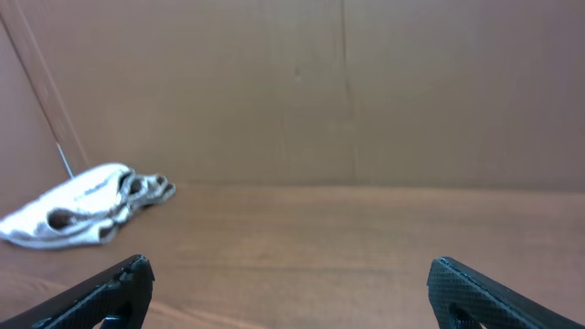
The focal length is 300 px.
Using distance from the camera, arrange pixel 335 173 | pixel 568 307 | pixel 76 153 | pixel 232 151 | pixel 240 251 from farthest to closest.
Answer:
1. pixel 76 153
2. pixel 232 151
3. pixel 335 173
4. pixel 240 251
5. pixel 568 307

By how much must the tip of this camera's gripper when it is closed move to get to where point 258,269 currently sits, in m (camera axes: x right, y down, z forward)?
(-0.047, 0.123, 0.346)

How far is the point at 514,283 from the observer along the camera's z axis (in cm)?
35.6

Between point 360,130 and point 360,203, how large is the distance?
152 millimetres

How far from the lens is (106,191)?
2.314ft

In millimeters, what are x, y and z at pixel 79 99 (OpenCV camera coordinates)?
(-587, -179, 818)

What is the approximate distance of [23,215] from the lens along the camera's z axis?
2.056ft

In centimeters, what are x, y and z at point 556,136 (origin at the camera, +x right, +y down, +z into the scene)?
(46.9, -4.7, 51.7)

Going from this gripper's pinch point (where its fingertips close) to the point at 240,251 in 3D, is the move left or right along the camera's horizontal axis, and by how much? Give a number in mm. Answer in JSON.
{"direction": "left", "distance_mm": 80}

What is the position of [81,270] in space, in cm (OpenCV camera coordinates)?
(-35.1, 18.0, 49.5)

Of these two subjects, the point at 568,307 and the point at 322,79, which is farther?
the point at 322,79

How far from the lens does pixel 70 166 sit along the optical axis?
0.953m

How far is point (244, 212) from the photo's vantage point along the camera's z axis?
2.001 ft

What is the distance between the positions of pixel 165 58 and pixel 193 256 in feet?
1.514

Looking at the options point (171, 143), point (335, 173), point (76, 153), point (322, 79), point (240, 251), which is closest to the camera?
point (240, 251)

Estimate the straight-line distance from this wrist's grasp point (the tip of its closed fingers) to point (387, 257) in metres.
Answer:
0.379

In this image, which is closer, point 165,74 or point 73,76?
point 165,74

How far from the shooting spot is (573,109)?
1.624 feet

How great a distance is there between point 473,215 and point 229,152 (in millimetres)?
528

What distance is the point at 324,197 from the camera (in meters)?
0.625

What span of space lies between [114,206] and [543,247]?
76.5cm

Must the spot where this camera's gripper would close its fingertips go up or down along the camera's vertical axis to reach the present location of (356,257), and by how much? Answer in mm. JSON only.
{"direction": "down", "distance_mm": 105}

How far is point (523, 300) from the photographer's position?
0.064 meters

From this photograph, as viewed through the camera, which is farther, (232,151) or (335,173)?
(232,151)

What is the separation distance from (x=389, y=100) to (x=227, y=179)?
0.438 metres

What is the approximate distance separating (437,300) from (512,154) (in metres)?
0.593

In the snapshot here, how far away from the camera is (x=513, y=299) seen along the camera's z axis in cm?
6.4
